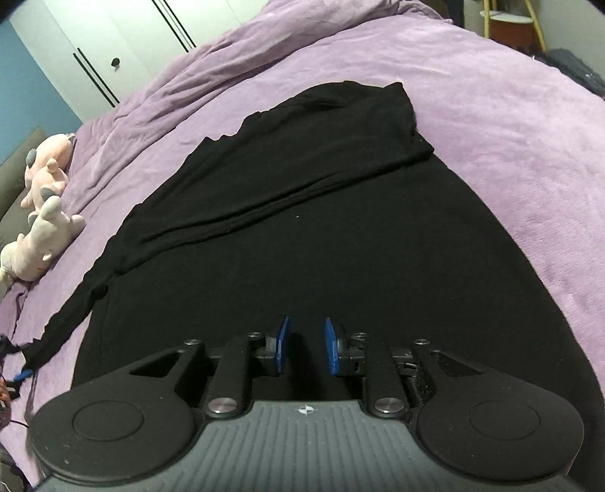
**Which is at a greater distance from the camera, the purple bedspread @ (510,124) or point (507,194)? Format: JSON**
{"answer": "purple bedspread @ (510,124)"}

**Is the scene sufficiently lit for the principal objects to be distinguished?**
Yes, the lighting is sufficient to distinguish the principal objects clearly.

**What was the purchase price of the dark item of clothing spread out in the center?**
The purchase price cannot be determined from the photograph.

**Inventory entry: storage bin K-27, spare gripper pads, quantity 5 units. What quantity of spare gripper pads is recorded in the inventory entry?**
5 units

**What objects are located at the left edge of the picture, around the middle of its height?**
They are plush toys in pale pink and white tones.

